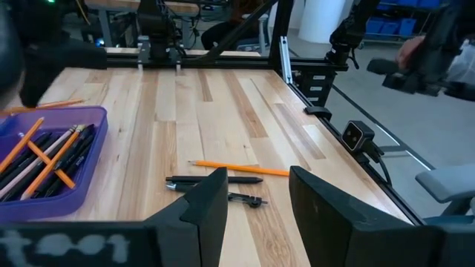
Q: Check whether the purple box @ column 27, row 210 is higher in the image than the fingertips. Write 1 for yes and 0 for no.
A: 0
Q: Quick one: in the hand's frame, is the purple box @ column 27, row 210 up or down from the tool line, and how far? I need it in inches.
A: Down: 4.5 inches
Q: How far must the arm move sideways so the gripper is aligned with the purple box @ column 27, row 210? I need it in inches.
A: Left: 9.9 inches
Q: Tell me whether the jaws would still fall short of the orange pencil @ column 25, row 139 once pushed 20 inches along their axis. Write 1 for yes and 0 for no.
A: 0
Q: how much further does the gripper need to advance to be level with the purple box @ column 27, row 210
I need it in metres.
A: 0.127 metres
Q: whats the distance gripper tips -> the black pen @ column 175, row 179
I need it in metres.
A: 0.268 metres
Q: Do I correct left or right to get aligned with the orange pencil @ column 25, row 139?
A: Left
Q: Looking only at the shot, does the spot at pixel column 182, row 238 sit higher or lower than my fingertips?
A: Lower
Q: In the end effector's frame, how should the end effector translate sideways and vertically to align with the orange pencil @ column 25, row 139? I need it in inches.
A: Left: 13.1 inches / down: 2.8 inches
